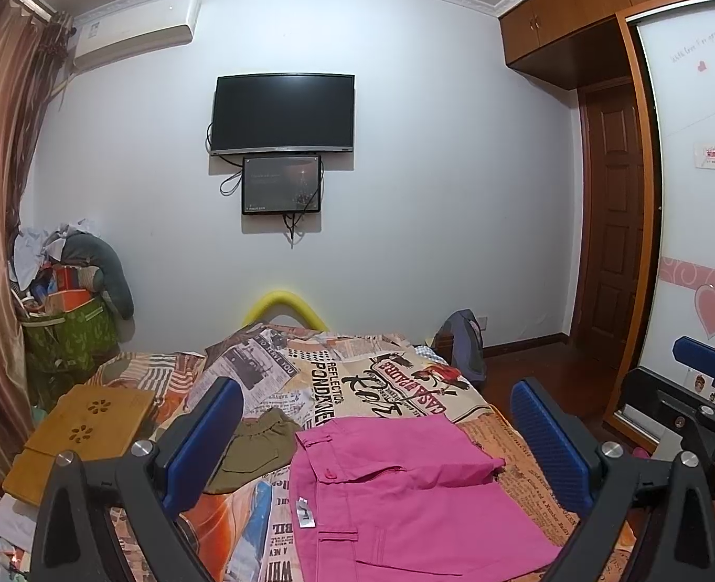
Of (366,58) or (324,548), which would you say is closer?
(324,548)

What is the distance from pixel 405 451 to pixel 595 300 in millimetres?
2178

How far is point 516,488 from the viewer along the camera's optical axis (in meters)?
0.406

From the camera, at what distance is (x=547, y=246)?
2.048 m

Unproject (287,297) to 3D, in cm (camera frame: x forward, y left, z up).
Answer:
(169.3, 37.5, -3.5)

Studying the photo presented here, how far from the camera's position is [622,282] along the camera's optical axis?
1637 millimetres

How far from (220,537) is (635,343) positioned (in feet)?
5.206

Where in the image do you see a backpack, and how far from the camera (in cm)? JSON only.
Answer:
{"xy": [462, 344], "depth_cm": 175.0}

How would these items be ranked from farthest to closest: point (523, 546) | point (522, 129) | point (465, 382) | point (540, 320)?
point (540, 320) → point (522, 129) → point (465, 382) → point (523, 546)

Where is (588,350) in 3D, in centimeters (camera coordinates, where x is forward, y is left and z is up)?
(194.7, -173.6, -45.8)

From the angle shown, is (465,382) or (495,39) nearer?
(465,382)

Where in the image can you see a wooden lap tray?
(87, 433)

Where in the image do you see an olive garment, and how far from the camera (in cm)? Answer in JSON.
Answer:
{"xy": [255, 449], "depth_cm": 57.9}

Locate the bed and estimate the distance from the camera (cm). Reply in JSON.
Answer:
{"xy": [375, 381], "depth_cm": 82.0}

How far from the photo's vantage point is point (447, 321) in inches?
74.77

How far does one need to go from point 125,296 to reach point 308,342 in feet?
4.006

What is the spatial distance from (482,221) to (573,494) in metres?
2.023

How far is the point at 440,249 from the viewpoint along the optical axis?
1.864 m

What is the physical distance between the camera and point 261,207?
1.521 m

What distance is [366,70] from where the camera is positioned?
5.009ft

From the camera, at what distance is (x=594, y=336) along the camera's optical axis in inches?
74.83
